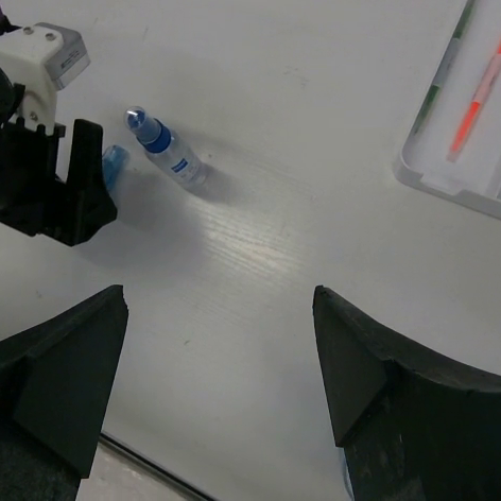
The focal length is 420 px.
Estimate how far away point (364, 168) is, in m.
0.38
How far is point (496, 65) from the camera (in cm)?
36.3
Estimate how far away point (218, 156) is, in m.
0.40
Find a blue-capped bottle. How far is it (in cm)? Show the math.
Position in the image: (167, 151)
Opposite edges: (152, 160), (175, 134)
Size in the image = √((175 − 152)² + (160 − 134)²) = 35 px
Actual size ≈ 2.8 cm
Depth = focal length × actual size / size in the image = 420 × 2.8 / 35 = 33.6 cm
